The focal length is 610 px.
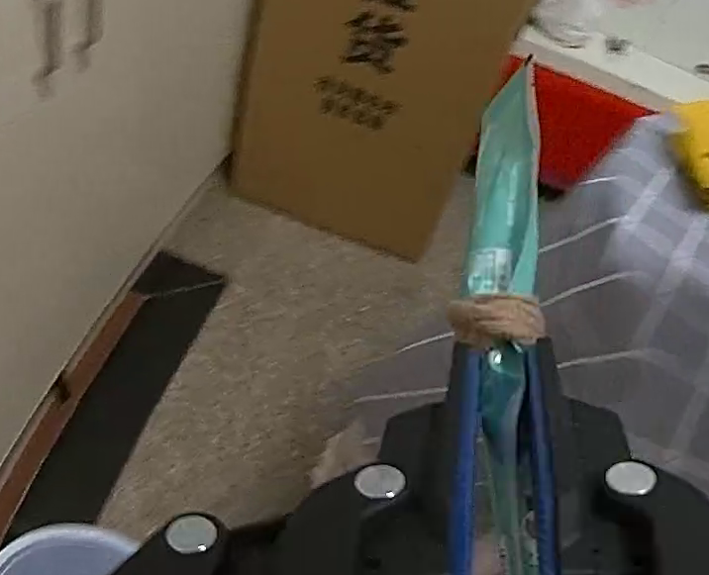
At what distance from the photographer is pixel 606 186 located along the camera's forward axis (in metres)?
0.32

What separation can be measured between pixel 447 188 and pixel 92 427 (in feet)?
2.48

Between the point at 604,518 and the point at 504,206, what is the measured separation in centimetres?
7.8

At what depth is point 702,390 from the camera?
0.696ft

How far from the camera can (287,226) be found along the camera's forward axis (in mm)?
1253

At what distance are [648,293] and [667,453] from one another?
0.08 meters

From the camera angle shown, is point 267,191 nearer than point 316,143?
No

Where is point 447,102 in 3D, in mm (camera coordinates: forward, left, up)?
(1005, -154, 317)

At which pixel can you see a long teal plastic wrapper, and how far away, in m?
[507, 191], 0.134 m

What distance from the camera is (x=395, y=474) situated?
8.3cm

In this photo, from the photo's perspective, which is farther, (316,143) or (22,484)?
(316,143)

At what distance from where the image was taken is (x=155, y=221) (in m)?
1.01

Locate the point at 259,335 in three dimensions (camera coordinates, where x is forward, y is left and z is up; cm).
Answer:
(105.6, 16.6, -8.5)

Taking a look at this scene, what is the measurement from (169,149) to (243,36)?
0.831ft

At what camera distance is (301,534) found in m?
0.07

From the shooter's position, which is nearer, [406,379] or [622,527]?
[622,527]

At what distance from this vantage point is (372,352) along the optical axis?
3.552 ft

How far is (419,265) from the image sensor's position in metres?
1.26
